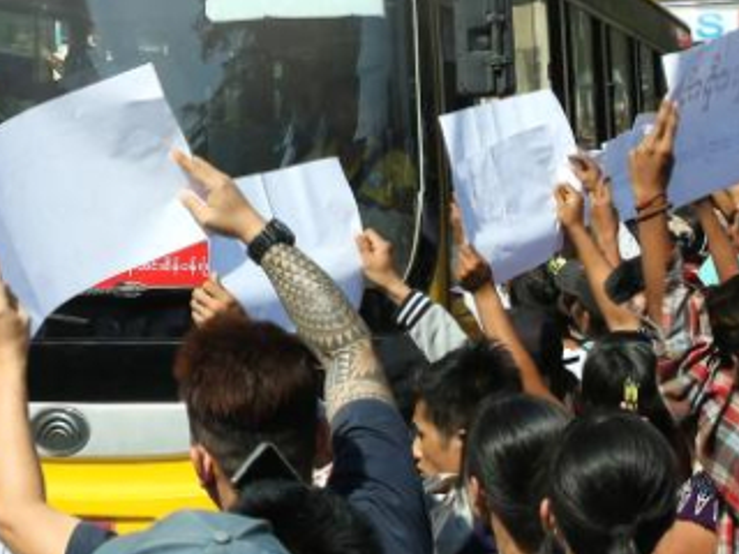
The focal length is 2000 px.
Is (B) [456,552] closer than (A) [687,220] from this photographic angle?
Yes

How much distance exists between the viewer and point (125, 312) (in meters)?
6.81

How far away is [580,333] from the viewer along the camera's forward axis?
7.17 meters

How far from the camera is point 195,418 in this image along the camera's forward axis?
10.7 feet

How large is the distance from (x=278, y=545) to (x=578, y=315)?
4.91 metres

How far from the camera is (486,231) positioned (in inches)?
223

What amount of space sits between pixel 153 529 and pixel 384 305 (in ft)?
15.5

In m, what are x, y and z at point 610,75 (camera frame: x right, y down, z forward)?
(1.41, -1.19, 11.92)

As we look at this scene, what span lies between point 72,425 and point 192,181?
327 centimetres

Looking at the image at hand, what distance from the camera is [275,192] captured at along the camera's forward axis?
15.1 feet

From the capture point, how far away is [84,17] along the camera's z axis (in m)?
6.86

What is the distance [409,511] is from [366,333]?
44cm

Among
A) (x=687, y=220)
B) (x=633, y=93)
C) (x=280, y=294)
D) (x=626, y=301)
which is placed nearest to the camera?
(x=280, y=294)

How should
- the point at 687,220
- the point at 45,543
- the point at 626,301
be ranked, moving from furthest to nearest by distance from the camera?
the point at 687,220 → the point at 626,301 → the point at 45,543

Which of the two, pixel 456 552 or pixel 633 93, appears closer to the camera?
pixel 456 552

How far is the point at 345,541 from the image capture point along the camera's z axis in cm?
250

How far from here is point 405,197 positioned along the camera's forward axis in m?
6.96

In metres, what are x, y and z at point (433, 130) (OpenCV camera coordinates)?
(0.22, -0.51, 6.99)

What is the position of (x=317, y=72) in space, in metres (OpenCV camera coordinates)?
(-0.18, -0.70, 6.86)

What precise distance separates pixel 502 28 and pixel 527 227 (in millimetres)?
1493

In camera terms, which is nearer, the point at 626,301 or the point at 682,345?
the point at 682,345

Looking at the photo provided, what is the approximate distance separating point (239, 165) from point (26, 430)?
363cm

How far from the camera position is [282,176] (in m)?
4.57
